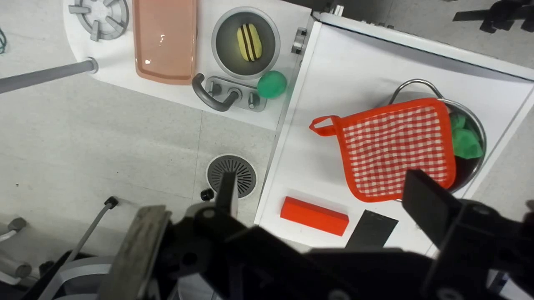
Query: So how long's the sponge at x=249, y=42?
Result: about 83 mm
Query: For the red block and the green ball, which is farther from the camera?
Result: the green ball
Query: Grasp planning: width of the sponge at x=249, y=42?
Result: about 51 mm
Query: Say the depth of the sponge at x=249, y=42.
Result: about 717 mm
Query: How far does the red block extend at its longest?
Result: about 93 mm
Query: Say the depth of the grey pole at x=19, y=81.
Result: about 595 mm
